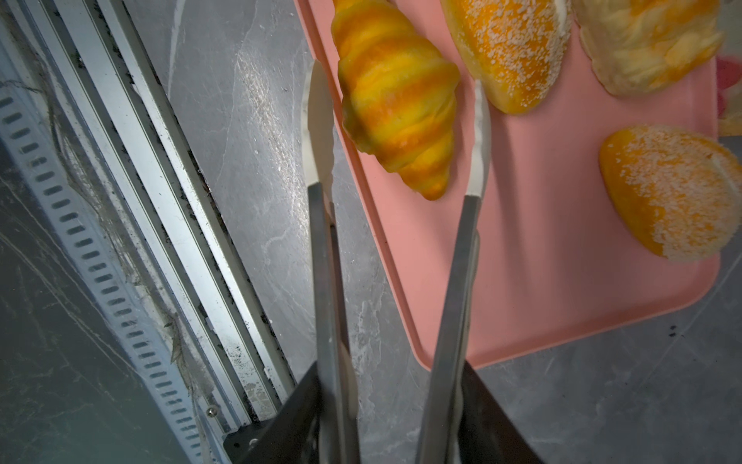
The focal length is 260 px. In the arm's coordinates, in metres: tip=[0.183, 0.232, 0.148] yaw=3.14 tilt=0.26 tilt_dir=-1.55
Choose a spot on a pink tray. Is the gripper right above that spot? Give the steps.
Pink tray: at (542, 261)
Spot straight below the gripper: (386, 253)
Gap right in the image ≈ 0.137 m
Gap up in the image ≈ -0.010 m
Image right, in the arm's axes = (cos(yaw), sin(yaw)) = (cos(3.14), sin(3.14)) = (-1.000, 0.002)
Image up, in the arm's axes = (-sin(yaw), cos(yaw)) = (-0.002, -1.000)
Move = gap right × image right + gap up × image up = 0.137 × (-1.000, 0.002) + (-0.010) × (-0.002, -1.000) = (-0.137, 0.010) m
New position = tip + move = (0.183, 0.232) + (-0.137, 0.010) = (0.046, 0.242) m
Distance to move = √((-0.137)² + 0.010²) = 0.137 m
Lined up (within 0.02 m)? 0.137 ≥ 0.02, so no
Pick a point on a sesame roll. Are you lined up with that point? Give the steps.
Sesame roll: at (509, 48)
Spot straight below the gripper: (386, 253)
Gap right in the image ≈ 0.072 m
Gap up in the image ≈ 0.130 m
Image right, in the arm's axes = (cos(yaw), sin(yaw)) = (cos(3.14), sin(3.14)) = (-1.000, 0.002)
Image up, in the arm's axes = (-sin(yaw), cos(yaw)) = (-0.002, -1.000)
Move = gap right × image right + gap up × image up = 0.072 × (-1.000, 0.002) + 0.130 × (-0.002, -1.000) = (-0.072, -0.130) m
New position = tip + move = (0.183, 0.232) + (-0.072, -0.130) = (0.111, 0.102) m
Distance to move = √((-0.072)² + (-0.130)²) = 0.149 m
Lined up (within 0.02 m)? 0.149 ≥ 0.02, so no
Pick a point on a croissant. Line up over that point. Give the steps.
Croissant: at (397, 109)
Spot straight below the gripper: (386, 253)
Gap right in the image ≈ 0.008 m
Gap up in the image ≈ 0.100 m
Image right, in the arm's axes = (cos(yaw), sin(yaw)) = (cos(3.14), sin(3.14)) = (-1.000, 0.002)
Image up, in the arm's axes = (-sin(yaw), cos(yaw)) = (-0.002, -1.000)
Move = gap right × image right + gap up × image up = 0.008 × (-1.000, 0.002) + 0.100 × (-0.002, -1.000) = (-0.008, -0.100) m
New position = tip + move = (0.183, 0.232) + (-0.008, -0.100) = (0.175, 0.132) m
Distance to move = √((-0.008)² + (-0.100)²) = 0.100 m
Already lined up (within 0.02 m)? 0.100 ≥ 0.02, so no
